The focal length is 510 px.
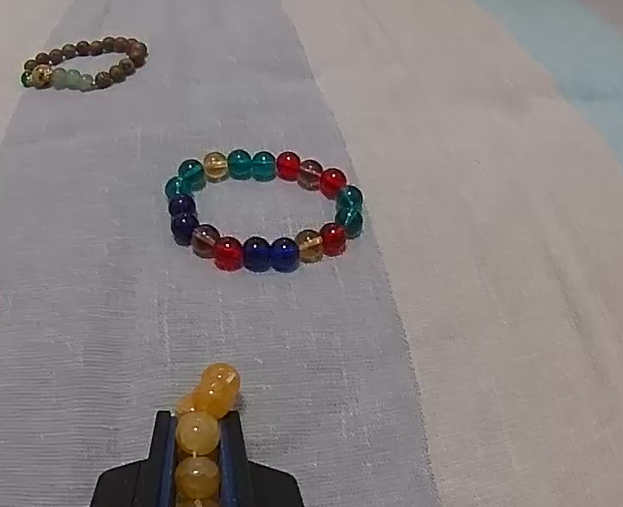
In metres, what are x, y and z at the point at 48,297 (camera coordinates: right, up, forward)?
(-0.085, -0.013, 0.148)

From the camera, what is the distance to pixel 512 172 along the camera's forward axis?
213 millimetres

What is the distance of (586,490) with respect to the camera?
12.7 centimetres

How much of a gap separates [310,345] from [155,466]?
0.07 m

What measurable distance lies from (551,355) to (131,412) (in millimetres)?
136

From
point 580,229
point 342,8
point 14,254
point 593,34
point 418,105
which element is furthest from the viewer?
point 593,34

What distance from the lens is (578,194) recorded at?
0.21 metres

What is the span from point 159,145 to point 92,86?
62 mm

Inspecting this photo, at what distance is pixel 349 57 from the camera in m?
0.26

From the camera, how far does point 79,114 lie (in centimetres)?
20.9

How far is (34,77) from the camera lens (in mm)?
221

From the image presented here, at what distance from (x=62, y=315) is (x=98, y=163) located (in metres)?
0.07

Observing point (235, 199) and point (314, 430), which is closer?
point (314, 430)

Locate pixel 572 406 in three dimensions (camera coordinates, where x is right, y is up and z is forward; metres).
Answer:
(0.088, -0.046, 0.145)

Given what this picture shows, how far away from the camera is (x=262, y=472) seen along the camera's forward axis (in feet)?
0.28

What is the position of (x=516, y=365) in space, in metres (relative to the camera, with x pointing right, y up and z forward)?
(0.068, -0.034, 0.153)

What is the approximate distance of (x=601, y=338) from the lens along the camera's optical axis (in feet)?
0.53

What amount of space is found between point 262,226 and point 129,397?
2.96 inches

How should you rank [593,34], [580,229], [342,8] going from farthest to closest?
1. [593,34]
2. [342,8]
3. [580,229]

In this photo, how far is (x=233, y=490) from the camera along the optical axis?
0.264 feet

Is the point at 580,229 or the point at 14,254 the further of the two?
the point at 580,229

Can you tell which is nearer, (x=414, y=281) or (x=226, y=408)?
(x=226, y=408)

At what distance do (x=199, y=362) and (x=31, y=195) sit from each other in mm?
99
